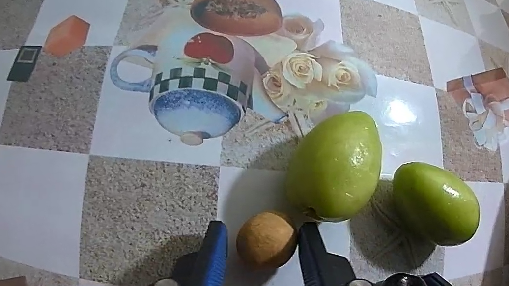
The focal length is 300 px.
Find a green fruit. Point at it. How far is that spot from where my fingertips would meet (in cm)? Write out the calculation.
Where the fingertips would meet: at (258, 228), depth ≈ 13.1 cm
Green fruit: at (334, 166), depth ≈ 11.5 cm
Ahead = object depth - fingertip depth = 11.5 - 13.1 = -1.6 cm
Right of the fingertips ≈ 2.9 cm
Down from the fingertips ≈ -2.8 cm
Distance = √(ahead² + right² + down²) = √((-1.6)² + 2.9² + (-2.8)²) = 4.3 cm
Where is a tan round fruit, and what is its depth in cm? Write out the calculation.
Position in the image: (266, 242)
Opposite edges: (266, 211), (266, 267)
Size in pixels = 267 - 211 = 56 px
Real size ≈ 2.3 cm
Distance = focal length × real size / size in pixels = 300 × 2.3 / 56 = 12.3 cm
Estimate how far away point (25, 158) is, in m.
0.126
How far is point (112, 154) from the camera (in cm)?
13.5
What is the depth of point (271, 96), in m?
0.154
